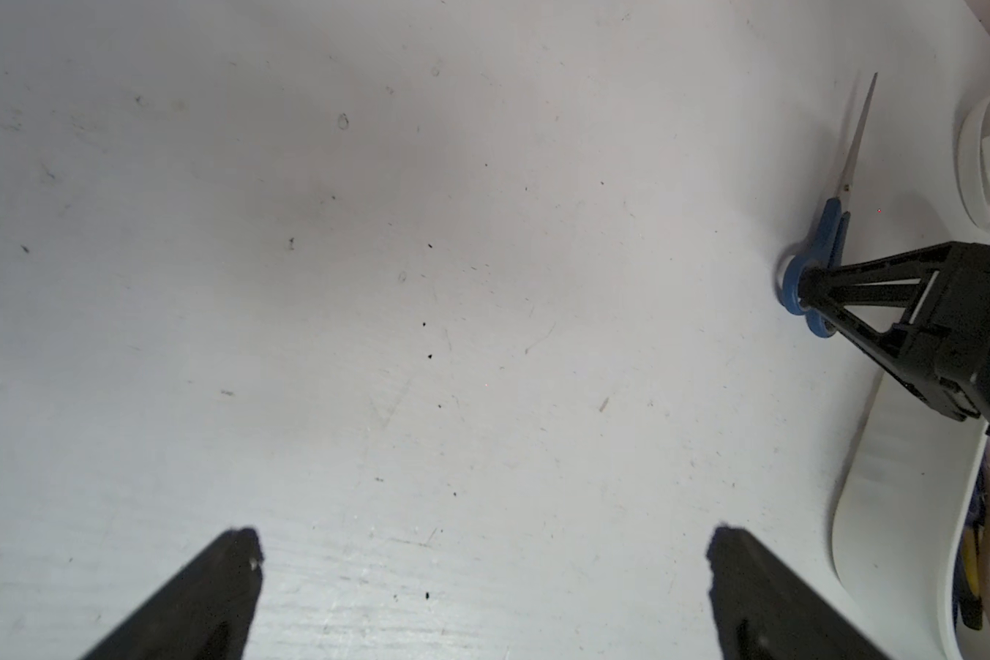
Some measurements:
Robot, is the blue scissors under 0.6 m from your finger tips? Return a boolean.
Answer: True
